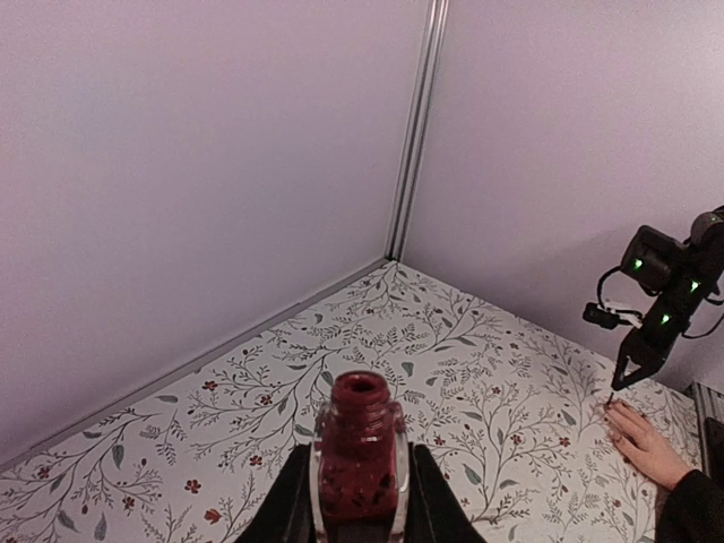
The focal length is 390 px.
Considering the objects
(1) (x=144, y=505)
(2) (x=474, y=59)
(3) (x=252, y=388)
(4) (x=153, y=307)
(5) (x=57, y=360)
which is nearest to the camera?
(1) (x=144, y=505)

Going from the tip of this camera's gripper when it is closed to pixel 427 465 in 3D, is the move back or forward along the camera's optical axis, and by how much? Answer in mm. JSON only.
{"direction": "back", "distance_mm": 19}

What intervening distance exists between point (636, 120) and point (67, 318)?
0.862 metres

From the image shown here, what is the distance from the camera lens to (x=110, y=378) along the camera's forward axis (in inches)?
15.70

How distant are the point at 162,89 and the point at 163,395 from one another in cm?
35.1

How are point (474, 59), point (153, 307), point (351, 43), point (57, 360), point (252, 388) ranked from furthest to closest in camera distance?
point (474, 59) → point (351, 43) → point (252, 388) → point (153, 307) → point (57, 360)

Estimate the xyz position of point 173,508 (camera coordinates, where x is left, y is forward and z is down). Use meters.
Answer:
(0.179, 0.294, 0.234)

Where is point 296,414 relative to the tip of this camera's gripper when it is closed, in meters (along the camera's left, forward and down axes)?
(0.074, 0.340, 0.124)

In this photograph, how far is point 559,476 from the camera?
380 mm

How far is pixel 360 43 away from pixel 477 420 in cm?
57.3

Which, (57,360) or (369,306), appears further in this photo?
(369,306)

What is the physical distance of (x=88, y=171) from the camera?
29.9 centimetres

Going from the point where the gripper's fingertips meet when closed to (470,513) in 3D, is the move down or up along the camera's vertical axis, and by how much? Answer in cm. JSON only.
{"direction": "down", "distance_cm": 20.7}

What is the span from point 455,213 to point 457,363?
33.7 cm

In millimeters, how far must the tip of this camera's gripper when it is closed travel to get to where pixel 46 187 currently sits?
356

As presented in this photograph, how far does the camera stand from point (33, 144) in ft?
0.792

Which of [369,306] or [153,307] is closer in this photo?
[153,307]

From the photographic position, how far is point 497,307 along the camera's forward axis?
2.548 feet

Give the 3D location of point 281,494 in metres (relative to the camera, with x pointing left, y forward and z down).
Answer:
(0.015, 0.067, 0.045)

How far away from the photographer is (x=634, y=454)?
1.278ft

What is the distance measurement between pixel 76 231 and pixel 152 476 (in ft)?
0.853

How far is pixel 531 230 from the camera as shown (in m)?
0.686

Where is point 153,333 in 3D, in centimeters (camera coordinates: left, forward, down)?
(26.0, 43.7, 8.4)

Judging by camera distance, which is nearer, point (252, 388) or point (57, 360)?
point (57, 360)

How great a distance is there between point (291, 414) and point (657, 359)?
467 millimetres

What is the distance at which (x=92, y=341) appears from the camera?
0.363 meters

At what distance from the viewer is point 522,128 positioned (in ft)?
2.091
